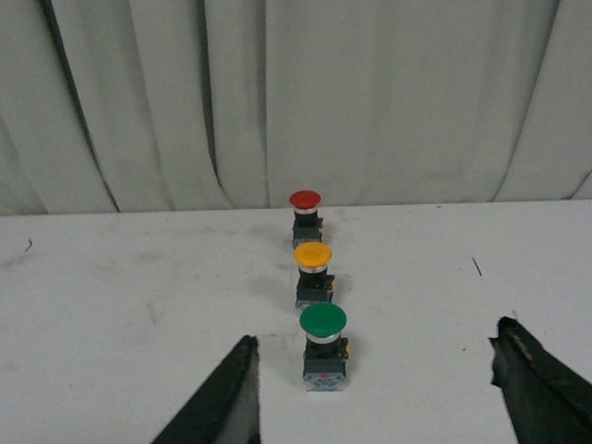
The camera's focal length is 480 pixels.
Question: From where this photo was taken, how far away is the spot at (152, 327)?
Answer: 503 millimeters.

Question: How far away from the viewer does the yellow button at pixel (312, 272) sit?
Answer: 474 millimeters.

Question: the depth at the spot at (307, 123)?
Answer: 623 millimeters.

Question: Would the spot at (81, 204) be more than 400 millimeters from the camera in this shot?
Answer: Yes.

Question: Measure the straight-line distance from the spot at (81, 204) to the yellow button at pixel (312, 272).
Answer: 423 millimeters.

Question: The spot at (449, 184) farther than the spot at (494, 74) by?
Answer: 99 millimeters.

